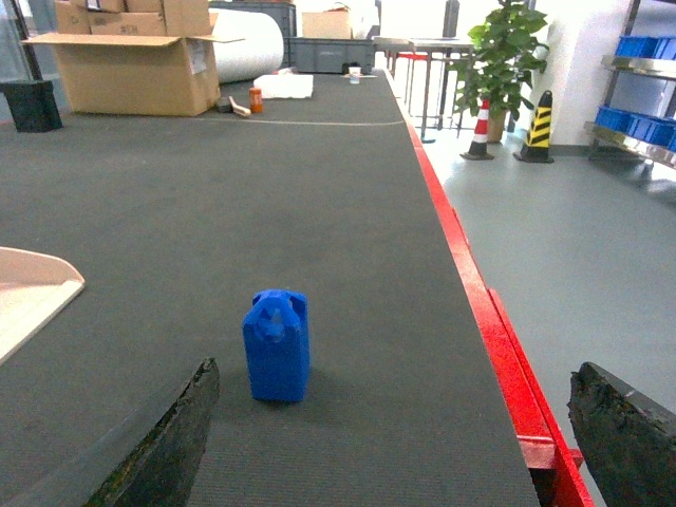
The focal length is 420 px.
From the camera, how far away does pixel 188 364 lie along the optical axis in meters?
0.39

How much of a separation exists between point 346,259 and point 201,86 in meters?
1.20

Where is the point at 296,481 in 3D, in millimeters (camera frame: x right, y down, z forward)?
(-33, 150, 293)

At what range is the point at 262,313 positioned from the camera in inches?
12.49

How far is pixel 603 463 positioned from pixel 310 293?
43.0cm

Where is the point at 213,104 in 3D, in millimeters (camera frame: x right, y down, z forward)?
(-491, -603, 1606)

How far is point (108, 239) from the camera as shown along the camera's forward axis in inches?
24.90

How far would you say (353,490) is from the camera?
0.938 feet

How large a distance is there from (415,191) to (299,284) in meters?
0.40

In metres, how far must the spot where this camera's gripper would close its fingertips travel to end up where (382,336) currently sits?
0.34

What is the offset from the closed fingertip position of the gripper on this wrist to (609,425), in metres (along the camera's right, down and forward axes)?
(0.042, 0.008, -0.020)

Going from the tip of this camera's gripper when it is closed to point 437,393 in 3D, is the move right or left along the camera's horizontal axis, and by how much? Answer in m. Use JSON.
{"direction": "right", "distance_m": 0.071}

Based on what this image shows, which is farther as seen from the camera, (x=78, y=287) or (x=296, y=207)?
(x=296, y=207)

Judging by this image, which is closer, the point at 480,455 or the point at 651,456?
the point at 651,456

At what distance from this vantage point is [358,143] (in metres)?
1.15

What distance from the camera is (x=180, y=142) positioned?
1.15m

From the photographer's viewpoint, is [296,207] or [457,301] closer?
[457,301]

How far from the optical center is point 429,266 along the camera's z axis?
0.56 metres

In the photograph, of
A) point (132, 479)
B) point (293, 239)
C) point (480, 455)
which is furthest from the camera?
point (293, 239)

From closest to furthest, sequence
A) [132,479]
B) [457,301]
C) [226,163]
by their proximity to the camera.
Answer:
[132,479] → [457,301] → [226,163]

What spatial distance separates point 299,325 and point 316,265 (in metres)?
0.25

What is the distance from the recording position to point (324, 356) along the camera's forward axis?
403mm

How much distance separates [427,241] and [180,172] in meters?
0.58

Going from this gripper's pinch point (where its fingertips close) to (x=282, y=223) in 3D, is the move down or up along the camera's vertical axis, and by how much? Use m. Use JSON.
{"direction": "up", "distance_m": 0.087}

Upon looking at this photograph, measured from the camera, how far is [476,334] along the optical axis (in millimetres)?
437

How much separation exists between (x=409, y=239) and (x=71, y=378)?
450 millimetres

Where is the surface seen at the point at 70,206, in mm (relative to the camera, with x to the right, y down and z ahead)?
(-475, -99, 739)
